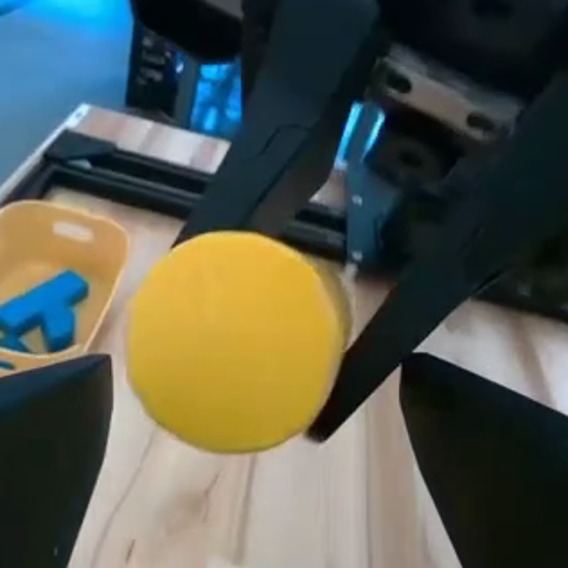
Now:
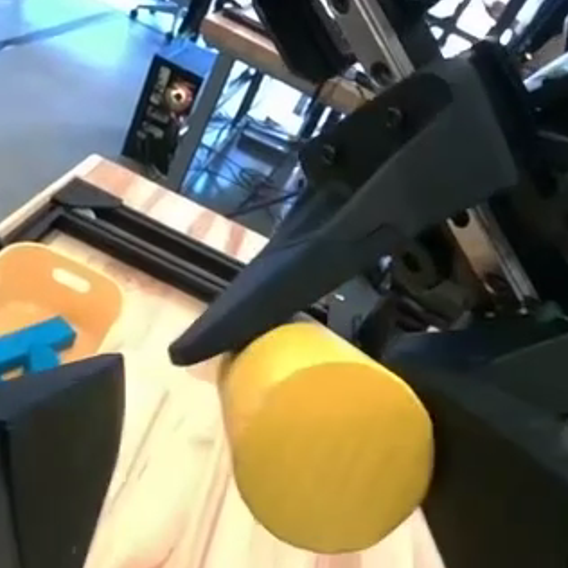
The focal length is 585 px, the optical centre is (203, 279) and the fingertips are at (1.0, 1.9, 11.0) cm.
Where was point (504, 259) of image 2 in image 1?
[470, 94]
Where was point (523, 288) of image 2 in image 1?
[509, 109]
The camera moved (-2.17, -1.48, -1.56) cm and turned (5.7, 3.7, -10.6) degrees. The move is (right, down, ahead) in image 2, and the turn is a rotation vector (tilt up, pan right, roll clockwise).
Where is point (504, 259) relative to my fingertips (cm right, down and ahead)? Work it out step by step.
Same point in image 1: (470, 94)
Lens distortion: small
With the camera's turn undone = (470, 94) rotated by (-5.7, -3.7, 10.6) degrees = (443, 206)
Disparity in x = 443 − 504 = -61 px
Pixels from centre = 443 − 203 = 240 px
Depth = (focal length × move right − pixels from centre × move ahead) / disparity = (585 × (-2.17) − 240 × (-1.56)) / (-61) = (-1269.45 − (-374.4)) / (-61) = -895.05 / (-61) = 14.7 cm
Right of the camera = (x − centre x) × depth / focal length = (504 − 203) × 14.7 / 585 = 7.6 cm
Down from the camera = (y − centre y) × depth / focal length = (259 − 279) × 14.7 / 585 = -0.5 cm
From the fingertips = (right, down, depth) − fingertips = (7.6, -0.5, 14.7) − (1.0, 1.9, 11.0) = (6.6, -2.4, 3.7) cm
Is that point where the fingertips would close? no
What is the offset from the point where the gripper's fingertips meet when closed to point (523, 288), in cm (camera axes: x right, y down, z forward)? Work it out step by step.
Same point in image 1: (509, 109)
Lens distortion: small
With the camera's turn undone = (509, 109) rotated by (-5.7, -3.7, 10.6) degrees = (477, 227)
Disparity in y = 227 − 288 = -61 px
Pixels from centre = 227 − 279 = -52 px
Depth = (focal length × move down − pixels from centre × move ahead) / disparity = (585 × (-1.48) − (-52) × (-1.56)) / (-61) = (-865.8 − 81.12) / (-61) = -946.92 / (-61) = 15.5 cm
Right of the camera = (x − centre x) × depth / focal length = (523 − 203) × 15.5 / 585 = 8.5 cm
Down from the camera = (y − centre y) × depth / focal length = (288 − 279) × 15.5 / 585 = 0.2 cm
From the fingertips = (right, down, depth) − fingertips = (8.5, 0.2, 15.5) − (1.0, 1.9, 11.0) = (7.5, -1.7, 4.5) cm
Is that point where the fingertips would close? no
